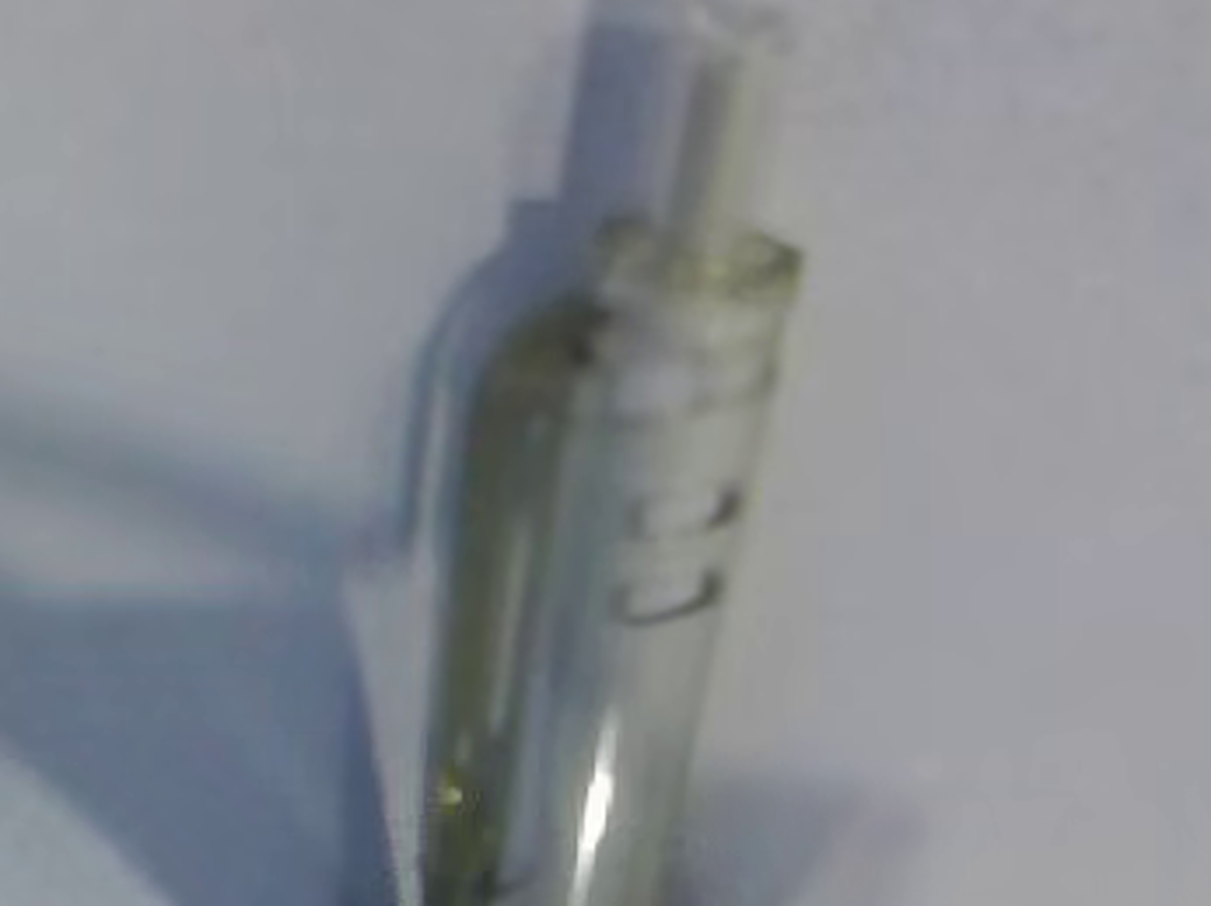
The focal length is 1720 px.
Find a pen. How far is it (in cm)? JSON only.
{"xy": [628, 404], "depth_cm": 8.6}
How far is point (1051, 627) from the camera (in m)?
0.105
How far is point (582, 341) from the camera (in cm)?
8.6
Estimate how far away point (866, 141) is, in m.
0.089
